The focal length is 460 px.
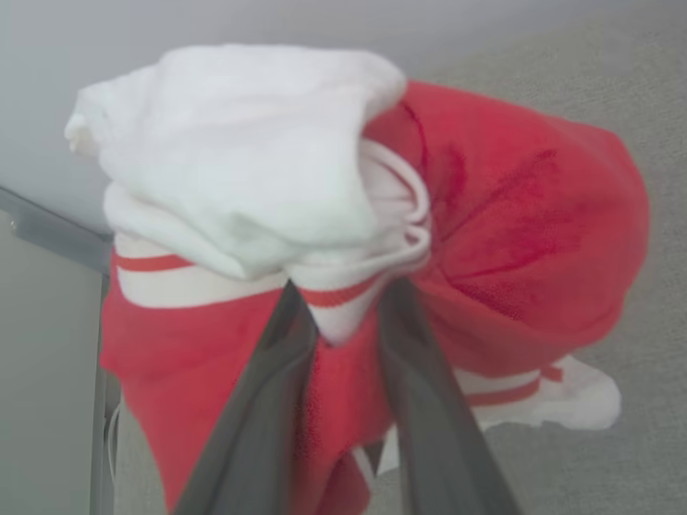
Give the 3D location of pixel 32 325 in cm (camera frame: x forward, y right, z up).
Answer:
(64.6, -43.8, -9.6)

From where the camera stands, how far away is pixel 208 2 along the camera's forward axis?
414mm

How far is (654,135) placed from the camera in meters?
0.250

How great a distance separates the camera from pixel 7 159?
0.588 meters

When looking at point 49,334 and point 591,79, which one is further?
point 49,334

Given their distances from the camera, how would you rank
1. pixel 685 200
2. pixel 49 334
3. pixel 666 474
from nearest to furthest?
pixel 666 474, pixel 685 200, pixel 49 334

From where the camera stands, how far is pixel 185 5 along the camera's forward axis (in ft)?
1.363

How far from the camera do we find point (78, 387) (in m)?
0.690

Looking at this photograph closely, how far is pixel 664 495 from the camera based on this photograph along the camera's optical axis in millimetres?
190

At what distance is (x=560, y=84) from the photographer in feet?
0.953

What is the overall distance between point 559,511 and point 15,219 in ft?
2.432

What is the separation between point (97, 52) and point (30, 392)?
455 millimetres

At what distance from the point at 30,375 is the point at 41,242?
196mm

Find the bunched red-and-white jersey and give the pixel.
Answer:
[523, 223]

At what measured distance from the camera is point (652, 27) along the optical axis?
0.938 feet

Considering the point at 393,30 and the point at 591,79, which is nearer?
the point at 591,79

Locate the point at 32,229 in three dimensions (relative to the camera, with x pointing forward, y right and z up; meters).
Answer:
(0.673, -0.458, 0.041)

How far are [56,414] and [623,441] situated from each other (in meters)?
0.704
